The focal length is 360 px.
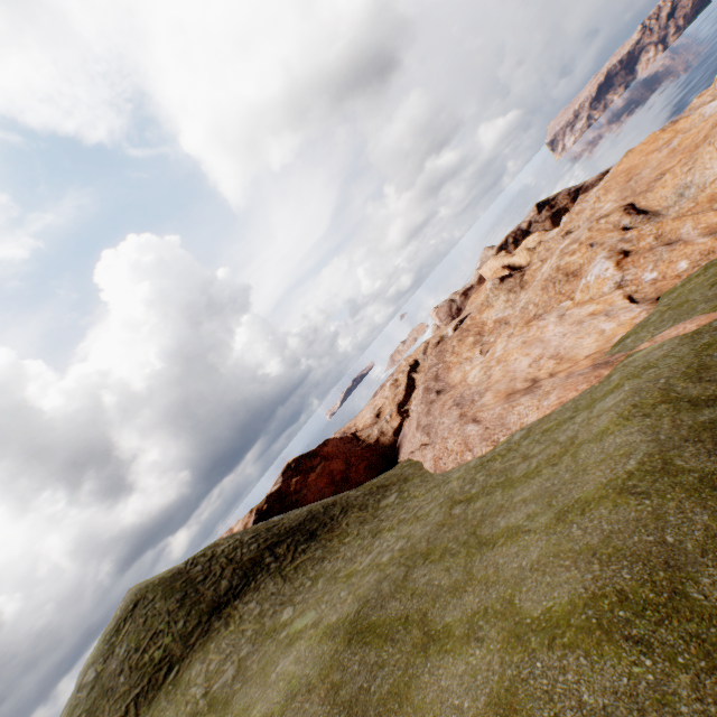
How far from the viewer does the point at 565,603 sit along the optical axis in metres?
6.11

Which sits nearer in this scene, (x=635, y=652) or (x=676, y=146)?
(x=635, y=652)

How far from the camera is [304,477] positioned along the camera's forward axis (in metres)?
39.5

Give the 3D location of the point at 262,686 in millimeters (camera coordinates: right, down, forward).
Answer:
(-3261, 11154, 12203)

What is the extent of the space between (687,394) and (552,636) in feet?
23.7

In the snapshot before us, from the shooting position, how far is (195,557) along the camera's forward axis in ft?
81.5

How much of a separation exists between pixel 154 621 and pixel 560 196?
96057 millimetres

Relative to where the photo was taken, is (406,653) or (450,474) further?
(450,474)

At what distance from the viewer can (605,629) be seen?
5.30 m

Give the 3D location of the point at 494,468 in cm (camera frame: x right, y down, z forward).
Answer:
(583, 472, 1534)

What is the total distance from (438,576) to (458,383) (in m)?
25.4

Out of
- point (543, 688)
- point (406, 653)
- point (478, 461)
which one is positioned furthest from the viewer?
point (478, 461)

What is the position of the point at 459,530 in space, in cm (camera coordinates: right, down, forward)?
(352, 596, 1243)

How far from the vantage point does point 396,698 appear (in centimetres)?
734

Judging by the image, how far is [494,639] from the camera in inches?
263

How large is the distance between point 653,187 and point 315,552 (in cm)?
3395

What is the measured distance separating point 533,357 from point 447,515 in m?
13.5

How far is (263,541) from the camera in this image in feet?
77.4

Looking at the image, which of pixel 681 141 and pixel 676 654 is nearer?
pixel 676 654

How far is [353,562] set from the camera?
17.2m

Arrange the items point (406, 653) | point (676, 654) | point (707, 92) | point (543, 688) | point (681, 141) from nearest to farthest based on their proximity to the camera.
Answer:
point (676, 654)
point (543, 688)
point (406, 653)
point (681, 141)
point (707, 92)

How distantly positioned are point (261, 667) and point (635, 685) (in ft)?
45.9

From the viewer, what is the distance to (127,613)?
2208 cm
